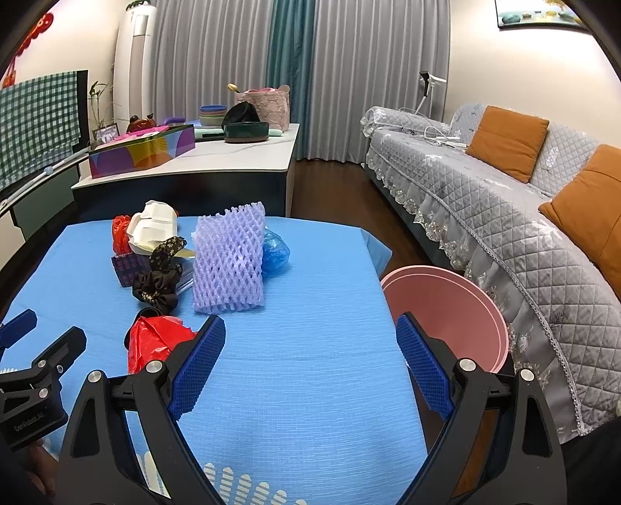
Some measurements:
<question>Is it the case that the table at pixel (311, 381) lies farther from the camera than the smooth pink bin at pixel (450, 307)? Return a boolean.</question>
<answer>False</answer>
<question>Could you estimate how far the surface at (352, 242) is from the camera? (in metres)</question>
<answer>0.408 metres</answer>
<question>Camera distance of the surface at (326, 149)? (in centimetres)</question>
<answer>212.4 centimetres</answer>
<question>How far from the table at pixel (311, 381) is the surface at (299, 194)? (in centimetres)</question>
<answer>132.1 centimetres</answer>
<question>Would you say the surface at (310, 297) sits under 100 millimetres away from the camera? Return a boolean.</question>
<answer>False</answer>
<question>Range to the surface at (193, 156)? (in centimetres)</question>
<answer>50.3 centimetres</answer>
